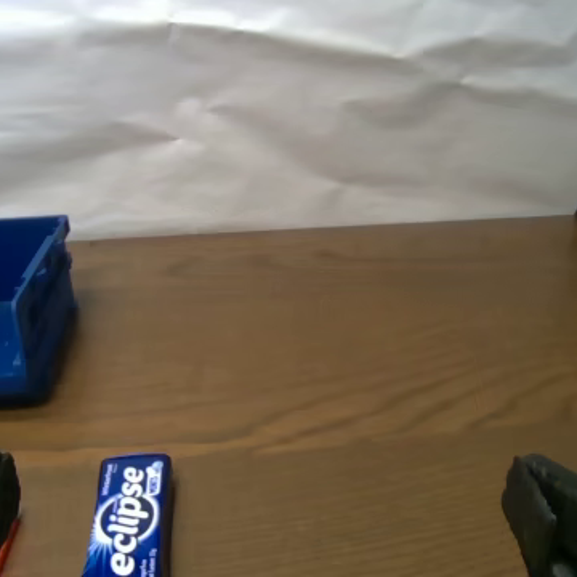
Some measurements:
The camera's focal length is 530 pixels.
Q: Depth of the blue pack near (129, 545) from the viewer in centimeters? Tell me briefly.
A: Roughly 24.8 cm.
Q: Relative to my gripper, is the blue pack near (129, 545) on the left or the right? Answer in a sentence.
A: I'm going with left.
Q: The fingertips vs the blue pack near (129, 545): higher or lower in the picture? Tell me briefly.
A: The fingertips are higher in the picture.
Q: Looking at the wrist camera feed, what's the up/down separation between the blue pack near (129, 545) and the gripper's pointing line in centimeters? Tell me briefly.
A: Target offset 14.9 cm down.
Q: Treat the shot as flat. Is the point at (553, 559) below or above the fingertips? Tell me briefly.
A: In the shot, the point at (553, 559) is below the fingertips.
